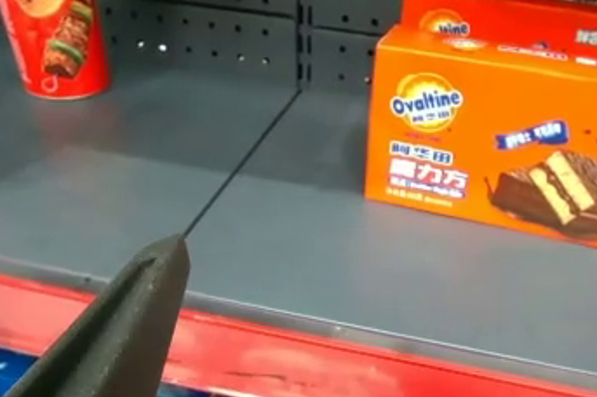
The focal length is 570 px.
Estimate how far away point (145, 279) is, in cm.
10.3
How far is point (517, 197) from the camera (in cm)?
34.1
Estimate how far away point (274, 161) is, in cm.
39.1
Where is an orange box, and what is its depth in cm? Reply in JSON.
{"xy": [529, 140], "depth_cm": 32.0}
